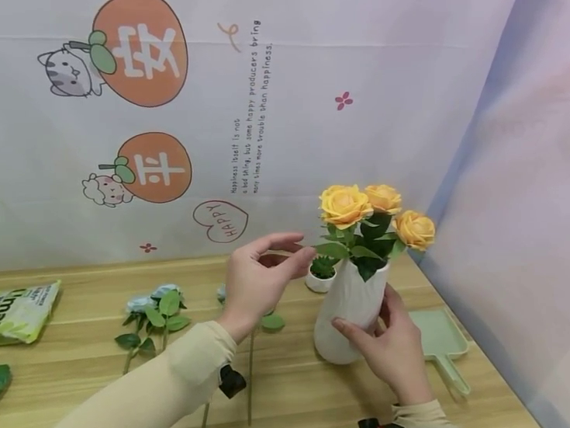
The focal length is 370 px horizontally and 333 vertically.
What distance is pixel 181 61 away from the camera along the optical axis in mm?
512

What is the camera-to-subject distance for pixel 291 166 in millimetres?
684

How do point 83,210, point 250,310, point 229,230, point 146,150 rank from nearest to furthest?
1. point 250,310
2. point 146,150
3. point 83,210
4. point 229,230

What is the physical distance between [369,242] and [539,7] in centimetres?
46.6

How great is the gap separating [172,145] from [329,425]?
533 mm

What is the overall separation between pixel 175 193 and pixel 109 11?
1.081ft

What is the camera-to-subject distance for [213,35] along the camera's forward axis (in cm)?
50.0

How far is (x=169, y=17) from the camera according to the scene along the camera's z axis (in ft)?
1.558

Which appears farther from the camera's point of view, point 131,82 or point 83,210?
point 83,210

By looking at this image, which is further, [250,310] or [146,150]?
[146,150]

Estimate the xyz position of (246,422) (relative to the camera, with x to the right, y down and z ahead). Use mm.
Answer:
(-56, 338, 533)

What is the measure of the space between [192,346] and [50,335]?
0.381 meters

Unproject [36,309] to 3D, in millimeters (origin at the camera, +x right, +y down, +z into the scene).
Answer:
(-441, 188, 617)

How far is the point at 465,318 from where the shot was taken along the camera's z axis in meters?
0.761

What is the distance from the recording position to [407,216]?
455 millimetres

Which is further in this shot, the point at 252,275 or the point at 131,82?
the point at 131,82

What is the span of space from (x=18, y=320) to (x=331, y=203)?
571mm

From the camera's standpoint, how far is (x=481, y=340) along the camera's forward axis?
72.0 cm

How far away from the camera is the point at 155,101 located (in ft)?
1.780

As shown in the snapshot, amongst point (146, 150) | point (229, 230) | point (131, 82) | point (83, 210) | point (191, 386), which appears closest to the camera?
point (191, 386)

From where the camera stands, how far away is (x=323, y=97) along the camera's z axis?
60.9 cm

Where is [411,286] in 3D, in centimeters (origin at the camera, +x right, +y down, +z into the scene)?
(27.2, 17.3, 82.7)

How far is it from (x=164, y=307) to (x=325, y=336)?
287 mm
